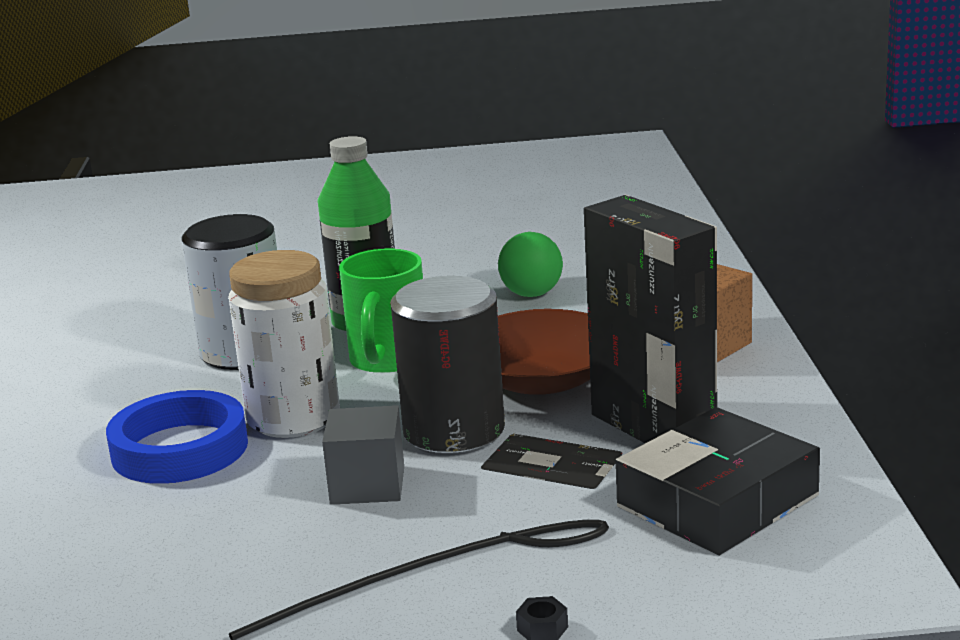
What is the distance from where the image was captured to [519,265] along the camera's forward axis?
128.4 centimetres

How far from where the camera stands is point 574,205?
5.016 ft

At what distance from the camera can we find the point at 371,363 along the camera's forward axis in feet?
3.823

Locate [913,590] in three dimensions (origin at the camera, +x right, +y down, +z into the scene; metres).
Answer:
(0.252, 0.157, 0.875)

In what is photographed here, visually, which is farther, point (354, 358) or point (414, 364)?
point (354, 358)

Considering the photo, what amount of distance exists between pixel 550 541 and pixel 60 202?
0.908 m

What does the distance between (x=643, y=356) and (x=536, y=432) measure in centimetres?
10.6

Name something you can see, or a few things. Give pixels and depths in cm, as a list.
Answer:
- nut (542, 618): 85.0 cm

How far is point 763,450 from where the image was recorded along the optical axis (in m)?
0.965

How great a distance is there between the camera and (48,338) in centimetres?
130.1

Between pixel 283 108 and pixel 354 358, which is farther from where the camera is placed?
pixel 283 108

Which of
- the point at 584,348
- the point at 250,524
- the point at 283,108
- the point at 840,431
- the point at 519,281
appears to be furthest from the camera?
the point at 283,108

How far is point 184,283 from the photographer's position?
140.0 cm

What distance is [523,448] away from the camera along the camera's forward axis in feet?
3.485

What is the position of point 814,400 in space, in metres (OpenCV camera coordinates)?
(0.245, 0.059, 1.102)

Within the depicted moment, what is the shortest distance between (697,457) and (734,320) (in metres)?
0.236

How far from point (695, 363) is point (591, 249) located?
0.354ft

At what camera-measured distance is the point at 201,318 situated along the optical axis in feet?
3.953
